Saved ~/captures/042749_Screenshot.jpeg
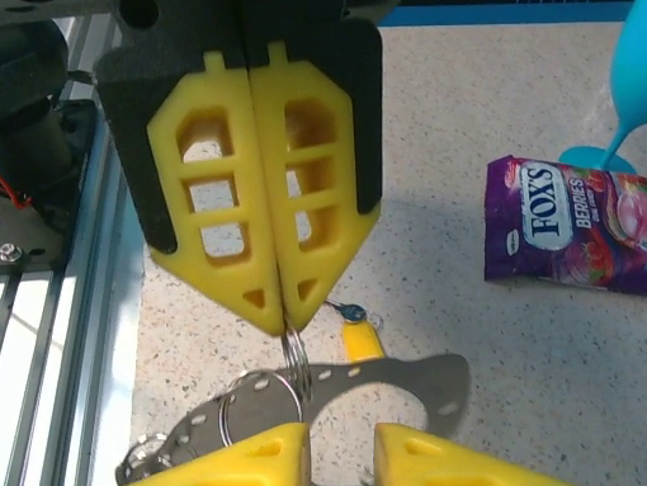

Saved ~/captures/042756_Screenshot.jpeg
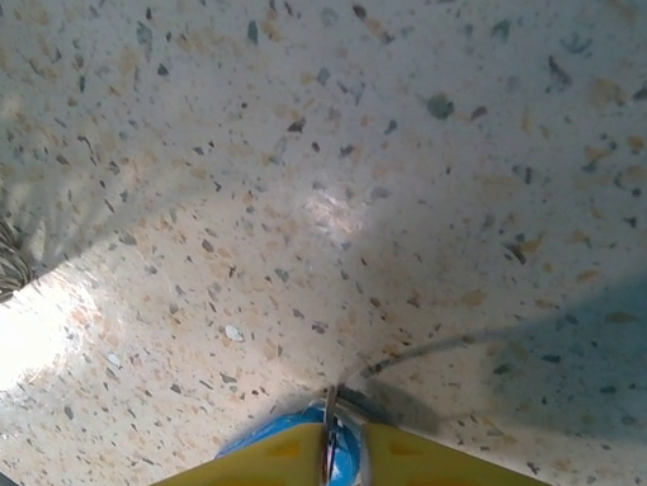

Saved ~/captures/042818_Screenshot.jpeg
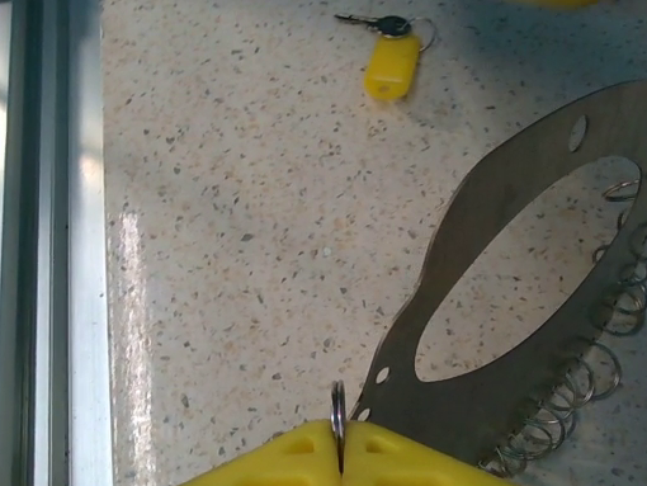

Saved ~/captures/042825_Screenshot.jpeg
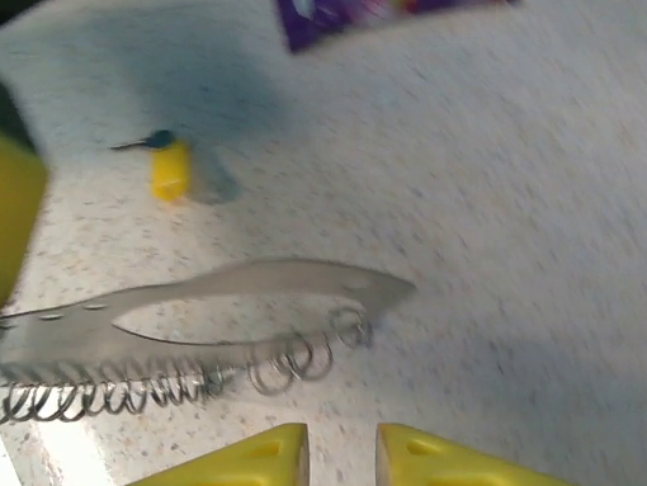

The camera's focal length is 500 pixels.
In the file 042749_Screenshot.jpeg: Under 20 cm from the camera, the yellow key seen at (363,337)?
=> no
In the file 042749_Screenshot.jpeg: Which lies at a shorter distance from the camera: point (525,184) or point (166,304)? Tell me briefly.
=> Should be point (166,304).
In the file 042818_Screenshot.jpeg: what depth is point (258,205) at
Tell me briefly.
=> Depth: 22.6 cm.
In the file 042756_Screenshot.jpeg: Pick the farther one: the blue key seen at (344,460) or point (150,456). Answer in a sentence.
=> It's point (150,456).
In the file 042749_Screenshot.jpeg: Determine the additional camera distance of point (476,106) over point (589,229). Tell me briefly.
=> by 15.3 cm
